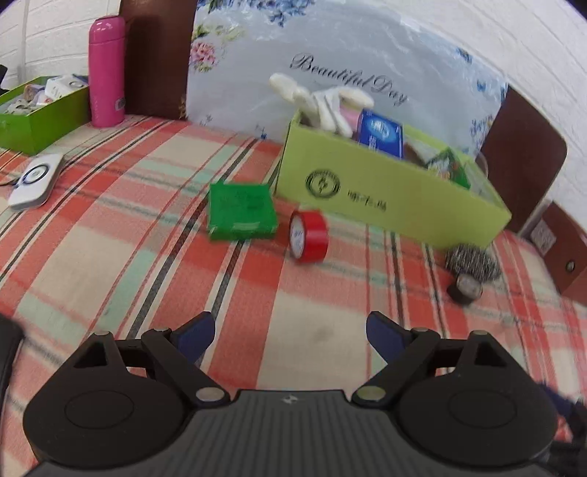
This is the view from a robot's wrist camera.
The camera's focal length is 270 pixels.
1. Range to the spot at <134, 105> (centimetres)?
Approximately 38.4 centimetres.
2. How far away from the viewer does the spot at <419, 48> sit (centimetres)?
Its depth is about 27.2 centimetres.
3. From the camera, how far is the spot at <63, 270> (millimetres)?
Roughly 171 millimetres from the viewpoint.
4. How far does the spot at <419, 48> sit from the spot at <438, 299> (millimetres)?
333 millimetres
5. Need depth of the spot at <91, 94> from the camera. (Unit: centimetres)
The spot at <91, 94> sits about 30.6 centimetres away.
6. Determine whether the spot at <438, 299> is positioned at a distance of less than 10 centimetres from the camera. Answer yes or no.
No.
